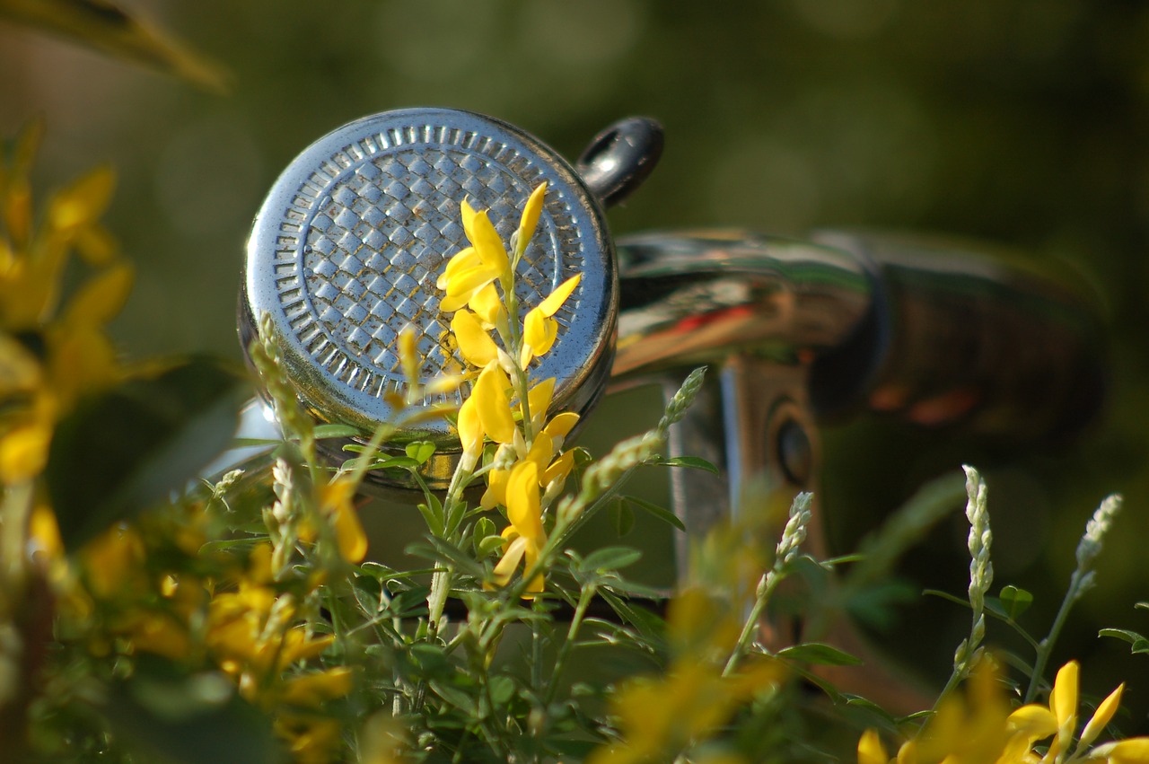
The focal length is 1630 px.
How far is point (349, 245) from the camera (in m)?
0.278
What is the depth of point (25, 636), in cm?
16.2
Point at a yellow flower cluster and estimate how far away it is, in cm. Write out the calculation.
Position in the image: (509, 382)
Edge pixels: (485, 214), (530, 590)
Size in the image = √((530 − 485)² + (590 − 214)²) = 379 px
True size ≈ 5.1 cm
Depth = focal length × true size / size in the image = 1630 × 5.1 / 379 = 21.9 cm
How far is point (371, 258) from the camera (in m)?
0.275
